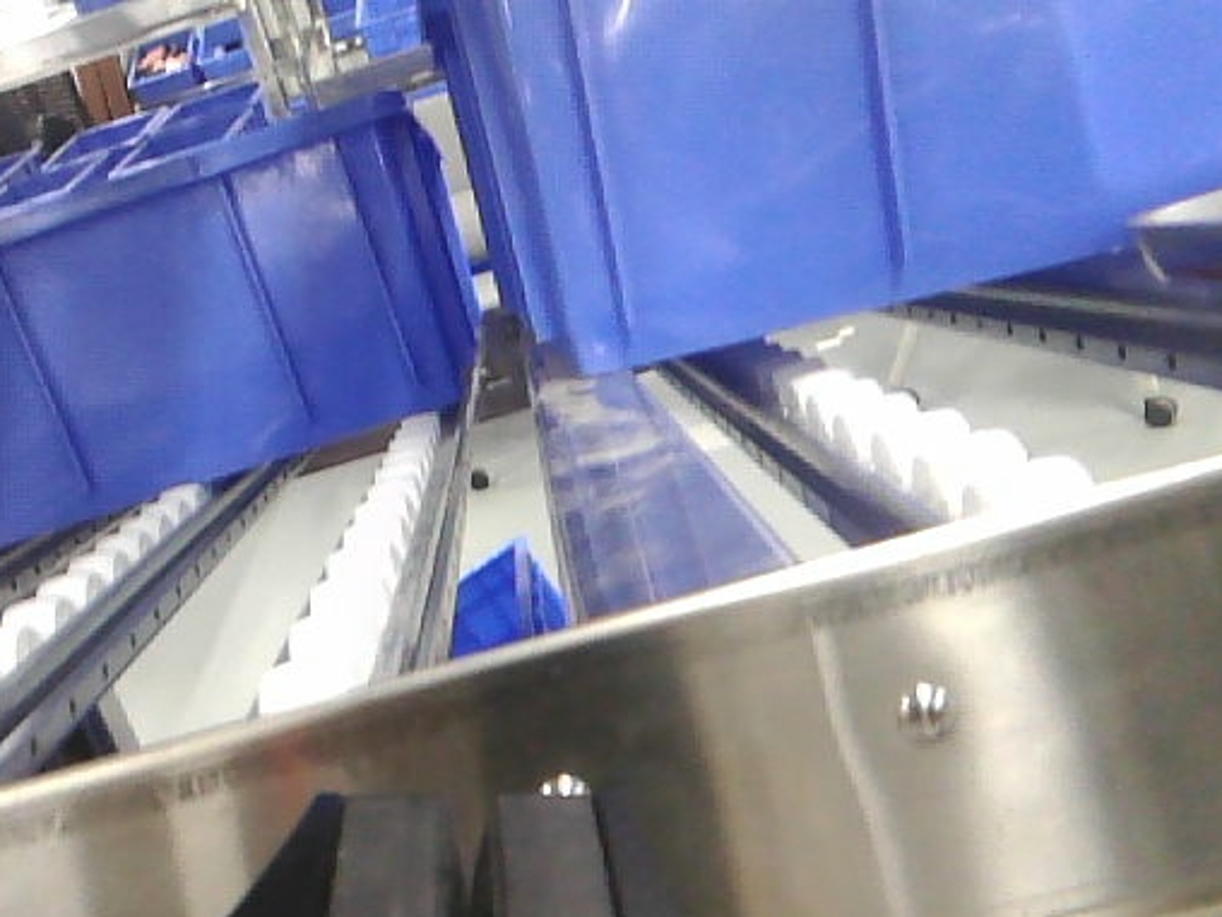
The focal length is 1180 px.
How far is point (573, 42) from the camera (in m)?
0.449
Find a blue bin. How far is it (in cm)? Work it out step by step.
Pixel: (246, 302)
Endpoints: (109, 178), (205, 478)
Size in the image = √((205 - 109)² + (478 - 178)²) = 315 px
Actual size ≈ 17.9 cm
Distance from the camera = focal length × actual size / size in the image = 1180 × 17.9 / 315 = 67.1 cm
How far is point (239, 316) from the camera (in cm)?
67.6
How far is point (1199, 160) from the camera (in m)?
0.452
